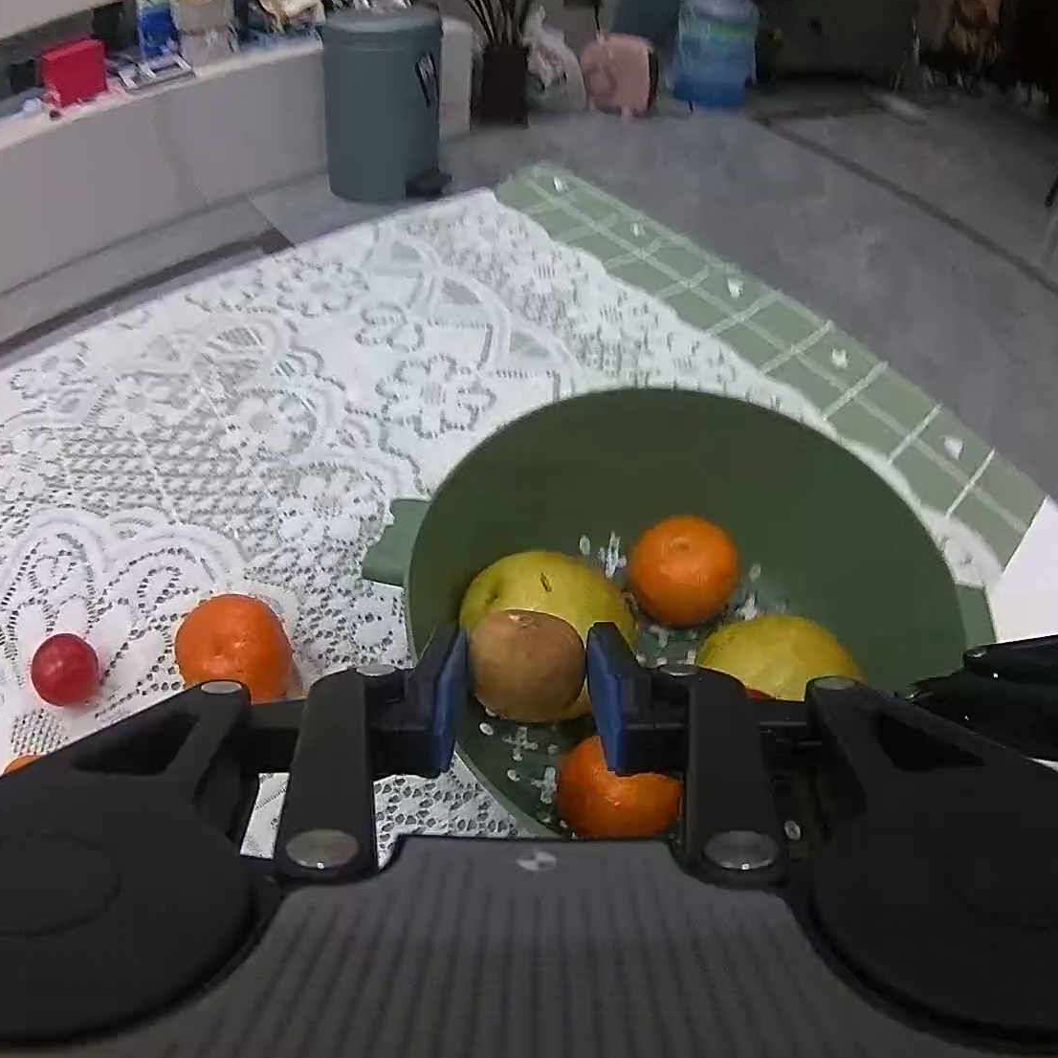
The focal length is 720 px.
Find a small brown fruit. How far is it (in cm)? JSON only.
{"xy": [528, 654], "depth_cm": 14.4}
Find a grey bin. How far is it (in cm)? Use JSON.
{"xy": [379, 55], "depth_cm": 119.5}
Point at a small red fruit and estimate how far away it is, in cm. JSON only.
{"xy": [65, 668], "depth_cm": 24.0}
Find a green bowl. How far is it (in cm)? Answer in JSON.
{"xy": [830, 547], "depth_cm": 29.0}
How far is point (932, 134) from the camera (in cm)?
238.9
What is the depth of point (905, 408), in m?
0.432
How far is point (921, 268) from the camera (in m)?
1.494
